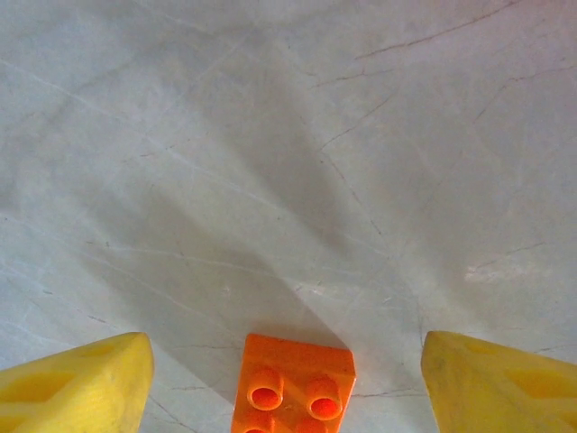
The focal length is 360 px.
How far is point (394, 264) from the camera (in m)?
0.093
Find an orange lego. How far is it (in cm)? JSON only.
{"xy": [294, 383], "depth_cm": 9.6}
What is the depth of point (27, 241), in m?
0.095
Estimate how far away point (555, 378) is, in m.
0.068
